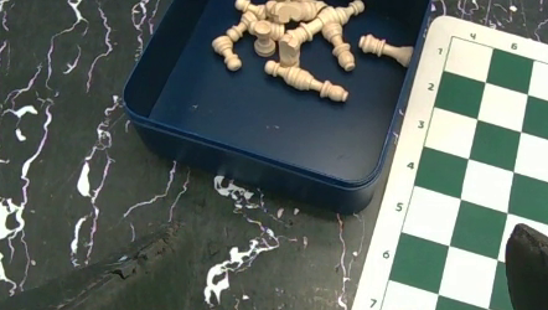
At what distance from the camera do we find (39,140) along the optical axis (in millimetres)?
432

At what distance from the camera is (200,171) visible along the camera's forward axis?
1.356ft

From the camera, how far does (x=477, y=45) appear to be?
44.6cm

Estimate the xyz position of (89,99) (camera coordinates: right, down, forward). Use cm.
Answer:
(-14.0, -4.2, 44.4)

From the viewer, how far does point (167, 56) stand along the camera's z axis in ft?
1.409

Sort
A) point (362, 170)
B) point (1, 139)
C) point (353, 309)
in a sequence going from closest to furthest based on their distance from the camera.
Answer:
point (353, 309)
point (362, 170)
point (1, 139)

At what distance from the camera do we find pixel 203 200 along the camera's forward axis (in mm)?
404

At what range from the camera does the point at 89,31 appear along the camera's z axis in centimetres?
47.0

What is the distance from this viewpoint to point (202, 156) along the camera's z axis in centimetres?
38.8

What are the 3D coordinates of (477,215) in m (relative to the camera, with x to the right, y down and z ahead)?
(0.153, 0.045, 0.384)

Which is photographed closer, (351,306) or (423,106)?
(351,306)

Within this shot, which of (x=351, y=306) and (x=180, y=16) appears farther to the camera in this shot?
(x=180, y=16)

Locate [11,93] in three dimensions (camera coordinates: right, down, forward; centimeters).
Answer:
(-19.9, -4.7, 45.0)

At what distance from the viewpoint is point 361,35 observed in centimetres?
45.1

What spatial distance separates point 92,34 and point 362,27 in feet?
0.732

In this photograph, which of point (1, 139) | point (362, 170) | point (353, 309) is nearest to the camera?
point (353, 309)

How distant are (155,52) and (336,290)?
0.706 ft

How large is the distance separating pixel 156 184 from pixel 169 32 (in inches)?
4.46

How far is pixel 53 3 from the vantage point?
0.483m

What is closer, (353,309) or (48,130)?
(353,309)

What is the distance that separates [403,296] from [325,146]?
4.99 inches

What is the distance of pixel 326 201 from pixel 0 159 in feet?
0.797

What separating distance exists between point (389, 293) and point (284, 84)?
0.183 metres
